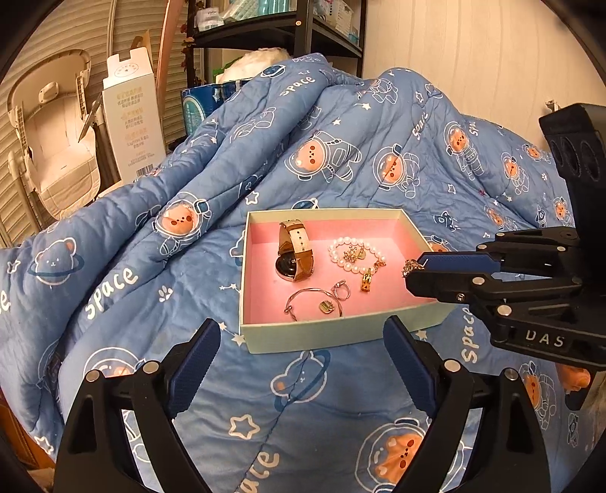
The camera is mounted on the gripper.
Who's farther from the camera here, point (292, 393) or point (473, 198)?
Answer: point (473, 198)
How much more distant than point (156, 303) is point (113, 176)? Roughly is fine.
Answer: 62 centimetres
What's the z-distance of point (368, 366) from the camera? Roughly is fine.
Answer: 18 centimetres
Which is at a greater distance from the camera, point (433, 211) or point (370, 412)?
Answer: point (433, 211)
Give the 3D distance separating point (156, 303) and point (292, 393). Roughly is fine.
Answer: 16 centimetres
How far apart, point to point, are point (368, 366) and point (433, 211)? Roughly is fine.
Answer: 32 centimetres
